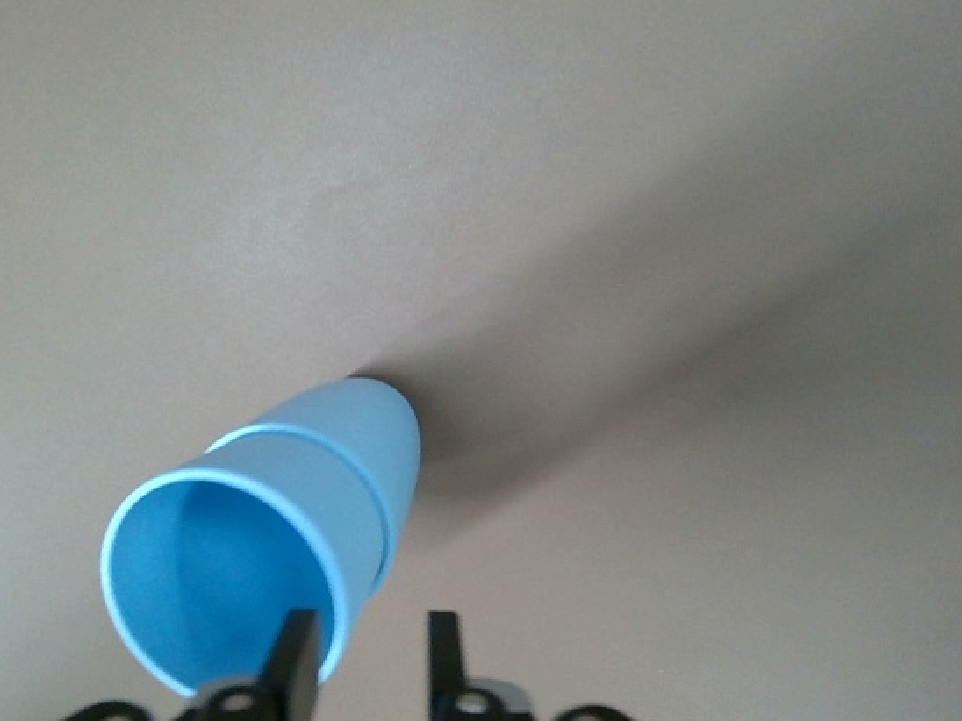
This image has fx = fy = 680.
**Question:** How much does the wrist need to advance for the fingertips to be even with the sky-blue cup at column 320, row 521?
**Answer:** That'd be 2.5 centimeters.

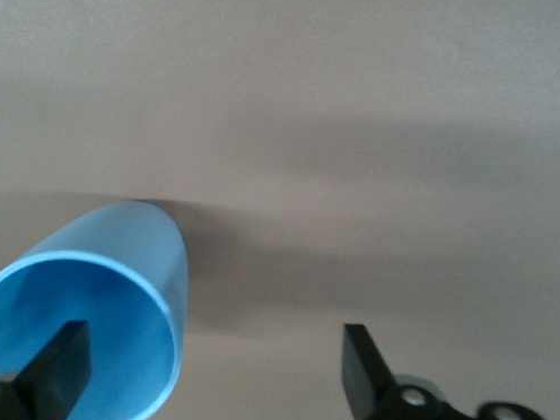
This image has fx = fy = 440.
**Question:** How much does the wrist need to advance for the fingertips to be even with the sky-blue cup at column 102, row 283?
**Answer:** That'd be 8.6 centimeters.

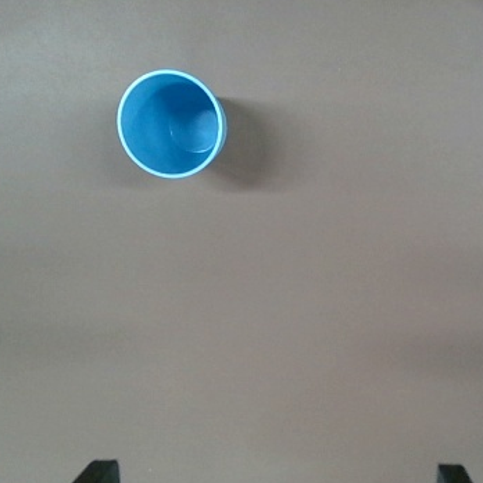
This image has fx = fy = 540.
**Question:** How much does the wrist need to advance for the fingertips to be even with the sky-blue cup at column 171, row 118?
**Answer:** That'd be 35.7 centimeters.

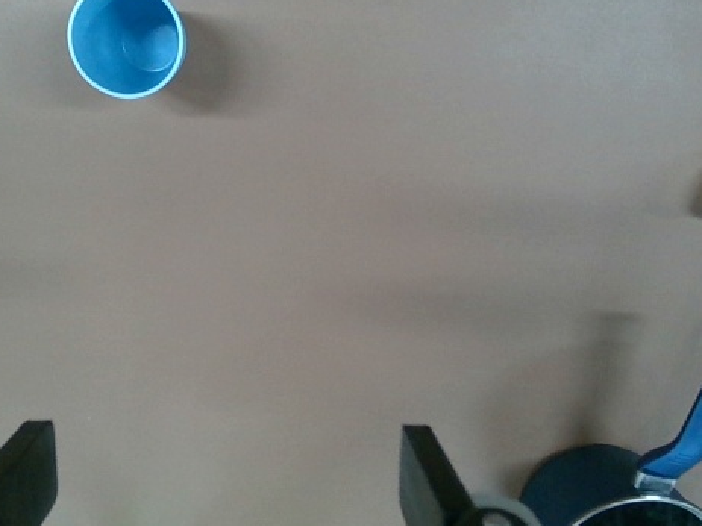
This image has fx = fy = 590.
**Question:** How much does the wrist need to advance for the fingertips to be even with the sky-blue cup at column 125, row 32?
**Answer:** That'd be 35.5 centimeters.

